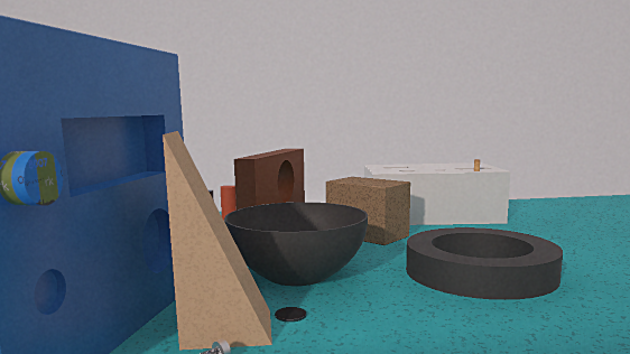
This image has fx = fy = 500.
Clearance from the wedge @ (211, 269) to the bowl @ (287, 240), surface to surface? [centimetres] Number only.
2.5

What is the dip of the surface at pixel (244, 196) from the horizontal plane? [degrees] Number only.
90

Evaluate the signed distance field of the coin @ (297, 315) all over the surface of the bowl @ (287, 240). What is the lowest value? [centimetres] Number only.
3.0

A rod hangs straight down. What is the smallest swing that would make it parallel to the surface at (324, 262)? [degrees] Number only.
31

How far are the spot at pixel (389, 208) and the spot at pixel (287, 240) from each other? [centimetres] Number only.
17.4

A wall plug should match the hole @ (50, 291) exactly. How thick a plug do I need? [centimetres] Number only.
2.1

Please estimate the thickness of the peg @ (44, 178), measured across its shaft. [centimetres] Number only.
2.3

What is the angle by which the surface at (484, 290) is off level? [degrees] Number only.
90

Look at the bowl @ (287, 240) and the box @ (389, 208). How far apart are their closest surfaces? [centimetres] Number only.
6.2

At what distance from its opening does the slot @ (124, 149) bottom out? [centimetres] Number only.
1.6

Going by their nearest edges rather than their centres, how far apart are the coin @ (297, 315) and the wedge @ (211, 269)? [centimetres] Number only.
0.3

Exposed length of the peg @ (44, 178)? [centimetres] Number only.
1.3

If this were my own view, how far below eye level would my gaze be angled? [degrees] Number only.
8

